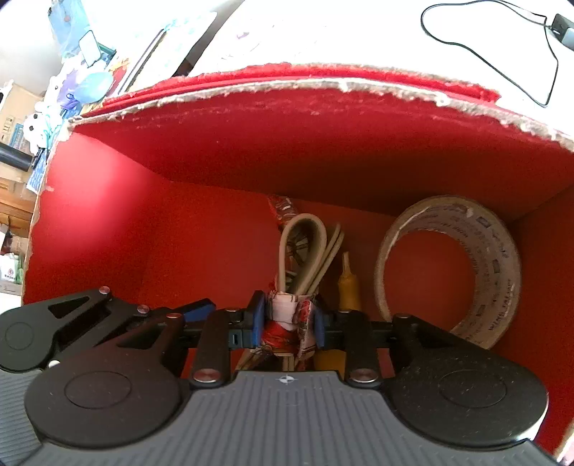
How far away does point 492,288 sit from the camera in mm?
123

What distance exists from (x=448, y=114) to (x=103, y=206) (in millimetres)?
232

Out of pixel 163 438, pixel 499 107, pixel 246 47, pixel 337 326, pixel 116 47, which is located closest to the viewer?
pixel 163 438

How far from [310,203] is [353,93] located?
132mm

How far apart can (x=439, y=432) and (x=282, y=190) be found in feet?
0.581

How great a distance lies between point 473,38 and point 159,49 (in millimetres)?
477

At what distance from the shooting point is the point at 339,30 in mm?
240

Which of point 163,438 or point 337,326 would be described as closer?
point 163,438

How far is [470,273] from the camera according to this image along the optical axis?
0.508ft

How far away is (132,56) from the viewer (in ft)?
1.105

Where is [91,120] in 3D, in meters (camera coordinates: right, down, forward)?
(-0.120, -0.068, 0.120)

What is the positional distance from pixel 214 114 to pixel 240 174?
79mm

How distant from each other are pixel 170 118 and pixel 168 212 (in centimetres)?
15.0

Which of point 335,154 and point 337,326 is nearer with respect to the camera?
point 337,326

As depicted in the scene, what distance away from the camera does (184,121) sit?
11.4cm

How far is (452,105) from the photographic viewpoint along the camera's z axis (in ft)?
0.200

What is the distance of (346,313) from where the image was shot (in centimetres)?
9.6

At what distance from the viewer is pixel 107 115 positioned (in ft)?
0.371

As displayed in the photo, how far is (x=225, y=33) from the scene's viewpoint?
299 millimetres

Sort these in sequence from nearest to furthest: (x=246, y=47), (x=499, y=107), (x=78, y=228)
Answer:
(x=499, y=107), (x=78, y=228), (x=246, y=47)

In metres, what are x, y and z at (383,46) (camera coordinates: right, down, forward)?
(0.100, -0.195, 0.218)

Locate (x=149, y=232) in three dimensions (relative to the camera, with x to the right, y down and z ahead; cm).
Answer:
(-13.6, 0.1, 23.7)

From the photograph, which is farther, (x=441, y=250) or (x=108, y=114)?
(x=441, y=250)
